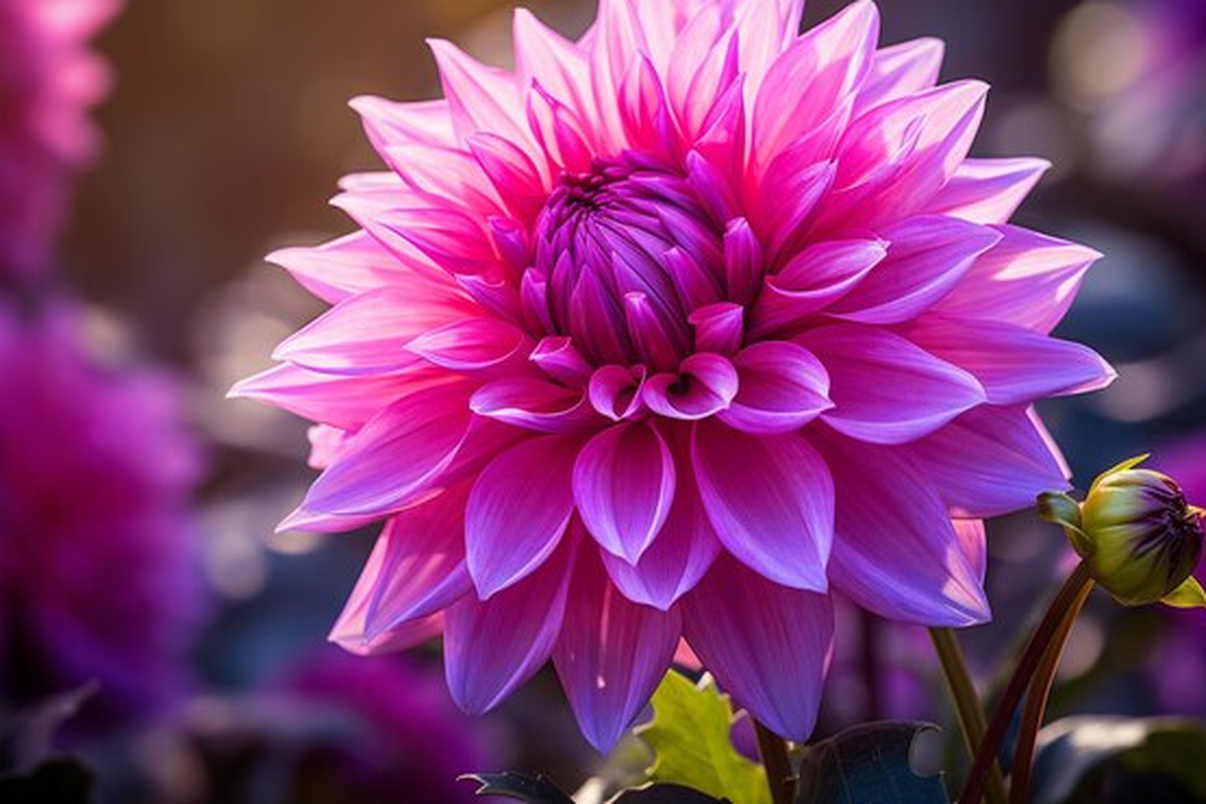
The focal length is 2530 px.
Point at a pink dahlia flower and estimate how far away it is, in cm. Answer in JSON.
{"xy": [674, 353], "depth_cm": 41.3}
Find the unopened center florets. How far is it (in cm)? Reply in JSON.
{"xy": [626, 261], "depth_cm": 41.1}
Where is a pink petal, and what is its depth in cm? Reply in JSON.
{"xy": [1011, 359], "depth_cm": 39.4}
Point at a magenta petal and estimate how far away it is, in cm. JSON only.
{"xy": [333, 392], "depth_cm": 41.2}
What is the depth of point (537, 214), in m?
0.426
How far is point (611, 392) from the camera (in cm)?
40.5
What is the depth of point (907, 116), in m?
0.407
